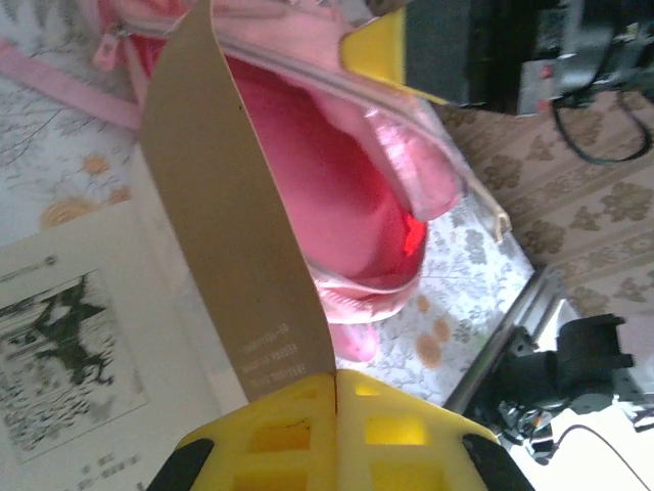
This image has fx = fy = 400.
Q: The spot at (x=128, y=125) or the spot at (x=52, y=204): which one is nearer the camera?
A: the spot at (x=52, y=204)
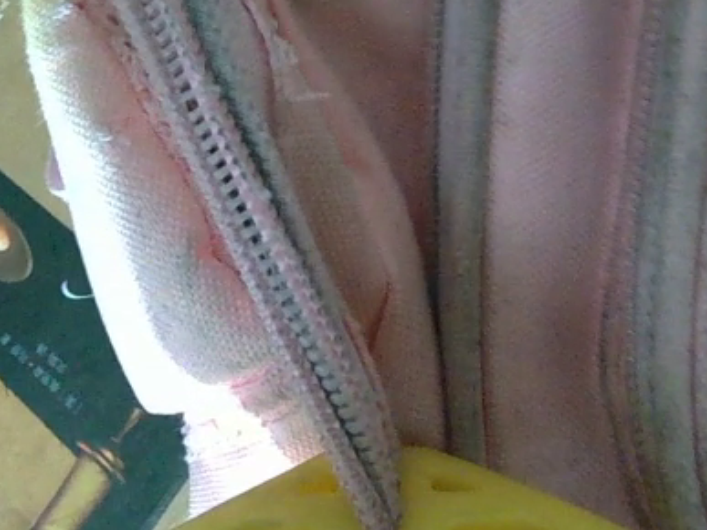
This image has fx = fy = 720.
Q: The spot at (x=236, y=176) or the spot at (x=50, y=496): which one is nearer the camera?
A: the spot at (x=236, y=176)
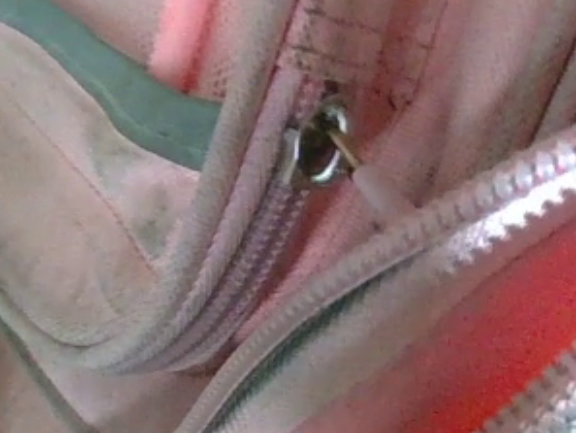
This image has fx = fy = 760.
Q: The spot at (x=445, y=72) or the spot at (x=371, y=418): which one is nearer the camera?
A: the spot at (x=371, y=418)
